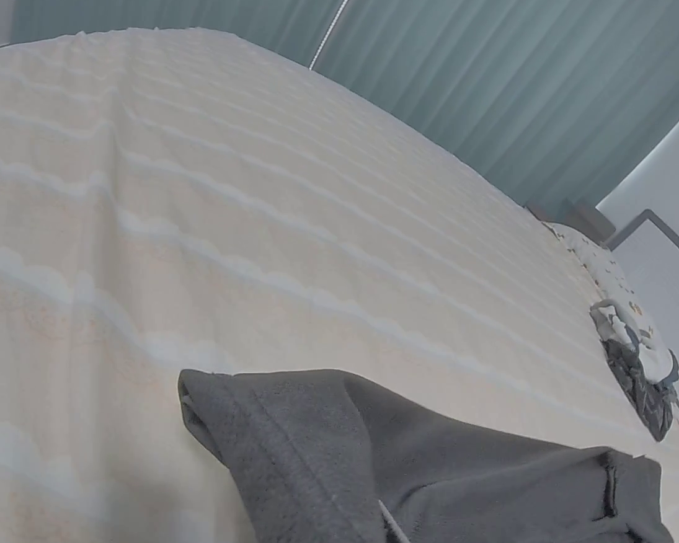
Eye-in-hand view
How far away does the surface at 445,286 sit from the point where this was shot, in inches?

The surface at 445,286 sits about 13.2 inches away.

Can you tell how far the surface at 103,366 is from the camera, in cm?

Its depth is about 11.1 centimeters.

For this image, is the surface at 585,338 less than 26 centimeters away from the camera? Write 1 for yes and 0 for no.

0

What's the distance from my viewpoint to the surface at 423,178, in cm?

Maybe 63.6 centimeters.

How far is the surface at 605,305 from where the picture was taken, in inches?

28.3 inches, roughly.

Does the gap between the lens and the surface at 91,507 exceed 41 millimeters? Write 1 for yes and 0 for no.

1

